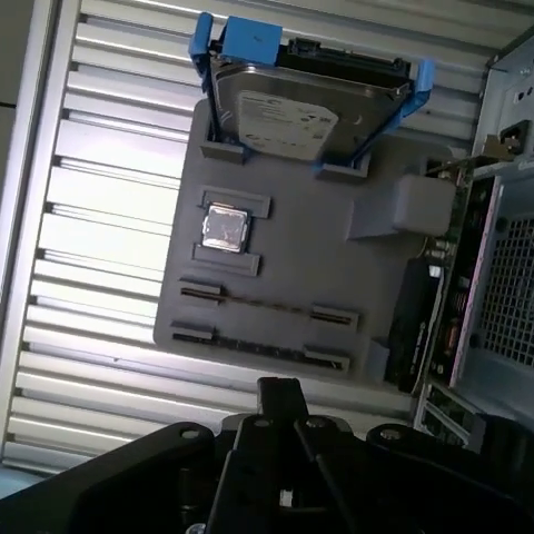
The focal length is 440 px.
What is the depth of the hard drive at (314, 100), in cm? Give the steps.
True size ≈ 11.1 cm
Opposite edges: (199, 73), (399, 120)
Size in the image = √((399 − 199)² + (120 − 73)²) = 205 px
Depth = focal length × true size ÷ size in the image = 440 × 11.1 ÷ 205 = 23.8 cm
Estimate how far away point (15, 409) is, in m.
0.370
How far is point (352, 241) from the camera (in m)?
0.361
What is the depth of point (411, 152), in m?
0.360
